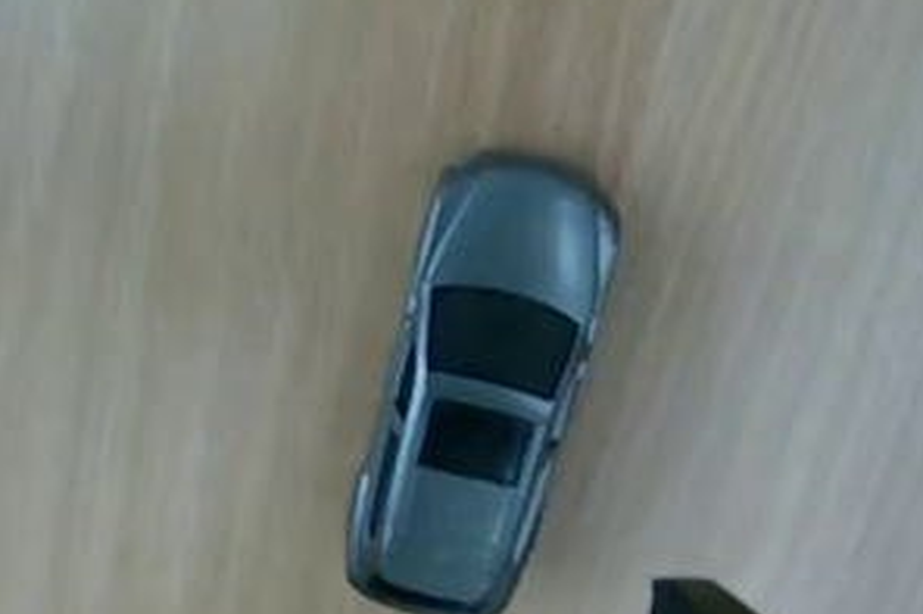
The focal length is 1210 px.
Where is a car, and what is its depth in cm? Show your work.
Location: (522, 235)
Opposite edges: (422, 611), (543, 160)
Size in pixels = √((543 - 422)² + (611 - 160)²) = 467 px
Actual size ≈ 6.5 cm
Distance = focal length · actual size / size in pixels = 1210 · 6.5 / 467 = 16.8 cm
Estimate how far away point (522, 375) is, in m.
0.160
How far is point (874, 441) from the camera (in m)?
0.178
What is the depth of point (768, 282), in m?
0.174
